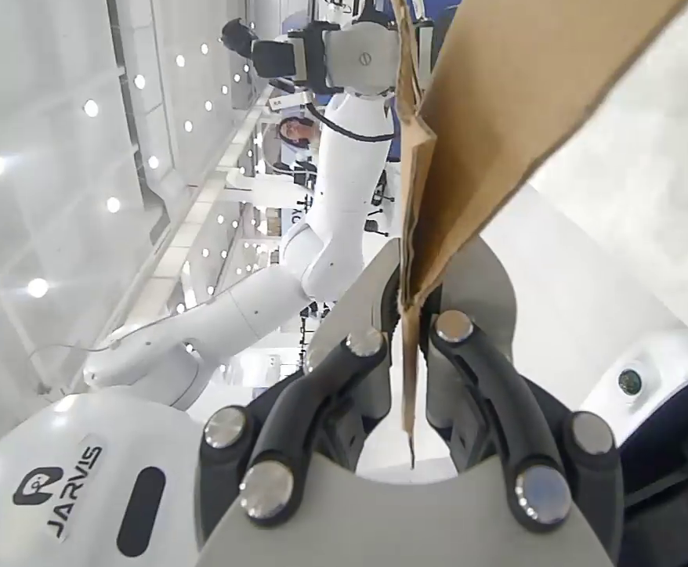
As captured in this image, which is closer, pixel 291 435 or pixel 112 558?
pixel 291 435

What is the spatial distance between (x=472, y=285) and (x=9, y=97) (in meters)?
5.119

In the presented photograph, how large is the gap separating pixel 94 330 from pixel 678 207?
18.813 ft

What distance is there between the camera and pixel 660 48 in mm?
272

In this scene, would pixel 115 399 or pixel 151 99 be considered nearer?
pixel 115 399

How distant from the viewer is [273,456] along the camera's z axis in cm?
7.0

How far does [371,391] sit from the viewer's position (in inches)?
3.54

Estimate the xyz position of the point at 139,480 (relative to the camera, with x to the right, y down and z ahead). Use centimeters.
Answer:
(-16.1, 15.7, 33.4)

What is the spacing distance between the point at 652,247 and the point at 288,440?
1.217ft

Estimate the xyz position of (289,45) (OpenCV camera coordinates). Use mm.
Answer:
(-37, -168, 250)

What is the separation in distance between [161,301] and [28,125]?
247.8 centimetres

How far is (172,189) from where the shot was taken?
19.592 ft

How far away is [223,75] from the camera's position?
268.25 inches

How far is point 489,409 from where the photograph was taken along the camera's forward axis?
0.238 feet

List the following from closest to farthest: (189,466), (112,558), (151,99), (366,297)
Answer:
(366,297) → (112,558) → (189,466) → (151,99)

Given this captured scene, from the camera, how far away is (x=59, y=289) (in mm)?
4423

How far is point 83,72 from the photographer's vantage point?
4348 millimetres

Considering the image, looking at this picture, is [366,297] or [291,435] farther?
[366,297]

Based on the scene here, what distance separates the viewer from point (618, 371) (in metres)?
0.712

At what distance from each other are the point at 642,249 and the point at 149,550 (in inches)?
18.82

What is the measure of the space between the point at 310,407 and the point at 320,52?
260mm

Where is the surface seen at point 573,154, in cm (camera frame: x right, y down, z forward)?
(27.2, -15.0, 38.9)

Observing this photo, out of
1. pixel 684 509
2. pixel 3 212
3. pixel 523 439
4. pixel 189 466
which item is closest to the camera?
pixel 523 439
